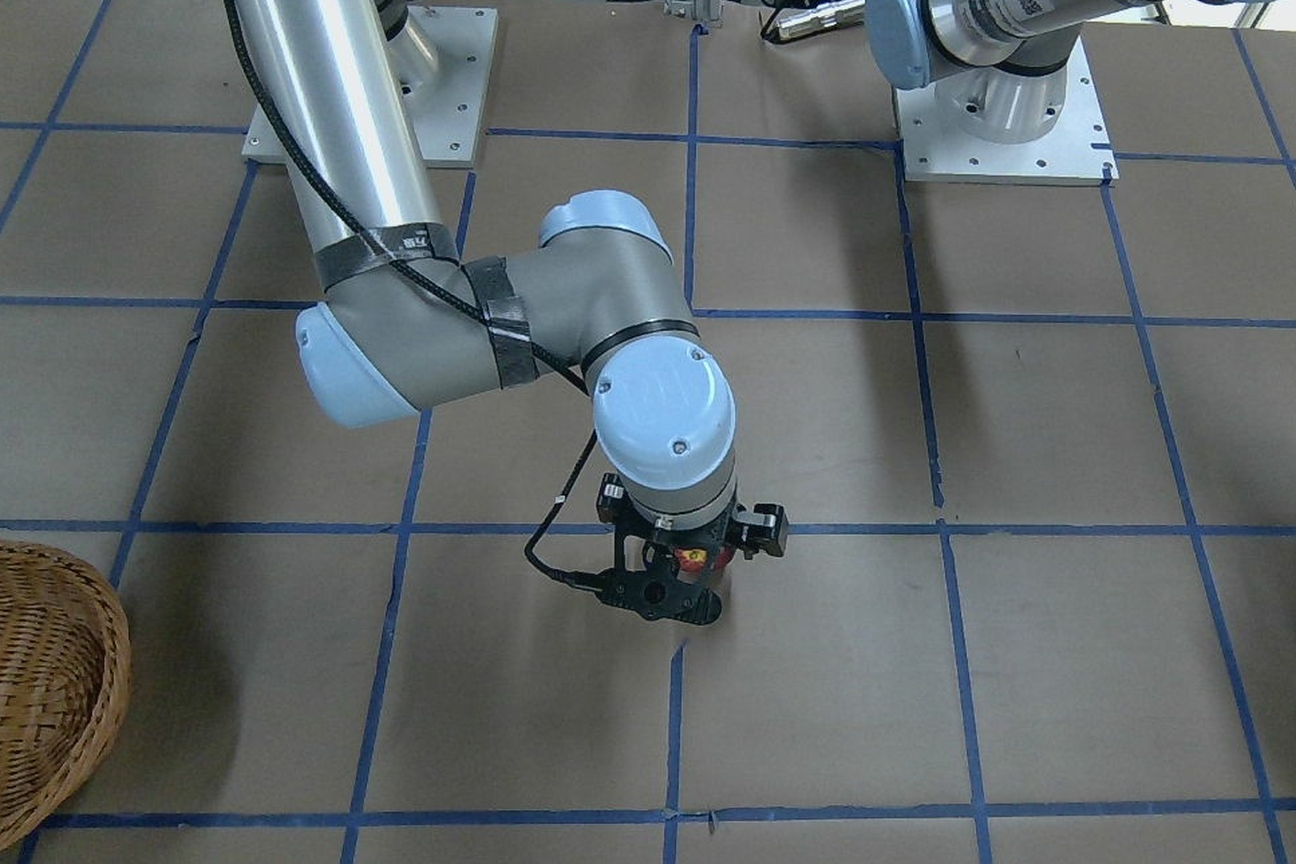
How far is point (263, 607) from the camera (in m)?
0.799
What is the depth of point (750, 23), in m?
1.192
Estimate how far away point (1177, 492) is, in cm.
89.6
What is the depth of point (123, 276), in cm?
95.5
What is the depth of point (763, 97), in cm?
113.7
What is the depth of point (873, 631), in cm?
81.4
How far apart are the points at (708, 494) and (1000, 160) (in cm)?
68.0
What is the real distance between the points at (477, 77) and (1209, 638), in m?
0.987
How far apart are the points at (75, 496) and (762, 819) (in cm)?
67.1
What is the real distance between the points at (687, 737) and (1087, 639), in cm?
35.8
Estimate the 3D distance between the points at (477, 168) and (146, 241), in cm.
34.8
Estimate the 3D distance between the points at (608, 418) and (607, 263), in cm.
10.7
